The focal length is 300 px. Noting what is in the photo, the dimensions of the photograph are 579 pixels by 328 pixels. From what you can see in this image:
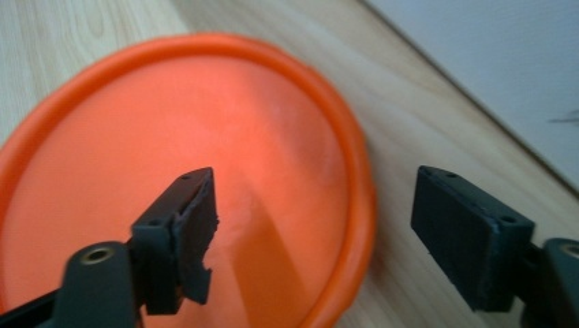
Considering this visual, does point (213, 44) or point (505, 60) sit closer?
point (505, 60)

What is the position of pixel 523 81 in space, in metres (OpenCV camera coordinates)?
(0.082, -0.029, 0.103)

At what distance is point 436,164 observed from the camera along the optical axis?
12.1 cm

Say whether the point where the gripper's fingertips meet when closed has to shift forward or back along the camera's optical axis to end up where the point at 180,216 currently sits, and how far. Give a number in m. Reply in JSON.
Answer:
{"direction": "back", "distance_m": 0.044}

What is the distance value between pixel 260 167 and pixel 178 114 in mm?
51

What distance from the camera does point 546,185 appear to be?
0.372 ft

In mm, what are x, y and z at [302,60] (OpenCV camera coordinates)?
(7, -52, 151)

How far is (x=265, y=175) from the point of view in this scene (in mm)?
109

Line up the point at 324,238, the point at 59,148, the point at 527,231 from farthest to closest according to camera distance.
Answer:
the point at 59,148 > the point at 324,238 > the point at 527,231

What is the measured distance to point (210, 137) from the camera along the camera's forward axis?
0.124 metres

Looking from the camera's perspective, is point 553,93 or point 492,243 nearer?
point 492,243

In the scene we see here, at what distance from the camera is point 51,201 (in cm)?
11.9

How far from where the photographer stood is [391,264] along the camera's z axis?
10.8 cm

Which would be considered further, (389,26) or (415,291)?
(389,26)

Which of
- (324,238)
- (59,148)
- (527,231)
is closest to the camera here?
(527,231)

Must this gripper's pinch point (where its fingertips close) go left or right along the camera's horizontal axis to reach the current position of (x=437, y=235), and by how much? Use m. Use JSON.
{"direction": "right", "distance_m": 0.032}

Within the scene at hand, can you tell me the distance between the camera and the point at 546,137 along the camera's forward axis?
0.343 ft

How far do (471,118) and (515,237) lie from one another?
8.2 centimetres

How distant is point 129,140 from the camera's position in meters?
0.130

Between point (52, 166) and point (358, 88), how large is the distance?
0.142 meters

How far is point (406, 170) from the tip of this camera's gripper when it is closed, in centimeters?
4.1

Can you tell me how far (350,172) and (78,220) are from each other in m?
0.103

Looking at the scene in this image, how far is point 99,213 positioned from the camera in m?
0.112

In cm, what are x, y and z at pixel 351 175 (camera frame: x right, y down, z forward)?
(2.1, 0.4, 9.8)

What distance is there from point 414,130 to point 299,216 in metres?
0.067

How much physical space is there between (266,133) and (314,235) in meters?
0.046

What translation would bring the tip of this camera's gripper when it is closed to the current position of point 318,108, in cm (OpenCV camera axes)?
(0.3, -2.9, 0.7)
